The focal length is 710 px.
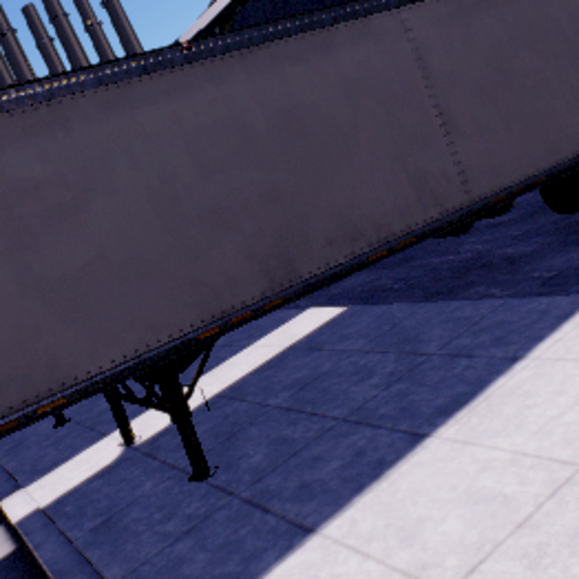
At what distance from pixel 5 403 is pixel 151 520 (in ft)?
5.65

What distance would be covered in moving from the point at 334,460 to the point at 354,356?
2.35 m

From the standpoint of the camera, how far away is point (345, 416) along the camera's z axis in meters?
6.93

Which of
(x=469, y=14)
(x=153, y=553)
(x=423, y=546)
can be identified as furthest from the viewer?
(x=469, y=14)

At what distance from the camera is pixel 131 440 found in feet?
28.9

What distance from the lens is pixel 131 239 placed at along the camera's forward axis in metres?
6.47

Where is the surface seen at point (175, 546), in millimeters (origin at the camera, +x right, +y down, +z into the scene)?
(-957, 2038, 5873)

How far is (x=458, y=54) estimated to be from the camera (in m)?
8.78

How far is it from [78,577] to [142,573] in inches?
27.5

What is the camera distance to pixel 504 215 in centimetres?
1603

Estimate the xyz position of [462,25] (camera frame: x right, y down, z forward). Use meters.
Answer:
(2.10, -3.31, 8.85)

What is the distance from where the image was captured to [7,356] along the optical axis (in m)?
5.84

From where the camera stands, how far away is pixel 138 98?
6.56 metres

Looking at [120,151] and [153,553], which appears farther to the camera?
[120,151]

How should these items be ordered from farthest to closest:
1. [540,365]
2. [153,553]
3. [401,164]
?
1. [401,164]
2. [540,365]
3. [153,553]

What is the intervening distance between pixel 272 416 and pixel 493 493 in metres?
3.18

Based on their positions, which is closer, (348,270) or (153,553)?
(153,553)

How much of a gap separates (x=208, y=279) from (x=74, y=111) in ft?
6.74

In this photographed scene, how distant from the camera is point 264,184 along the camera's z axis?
7248 millimetres

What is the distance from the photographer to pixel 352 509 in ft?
17.6

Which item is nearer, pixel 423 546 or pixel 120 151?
pixel 423 546

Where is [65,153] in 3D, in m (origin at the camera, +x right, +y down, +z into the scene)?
(-2.07, -1.25, 6.16)

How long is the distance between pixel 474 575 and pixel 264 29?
5510 millimetres
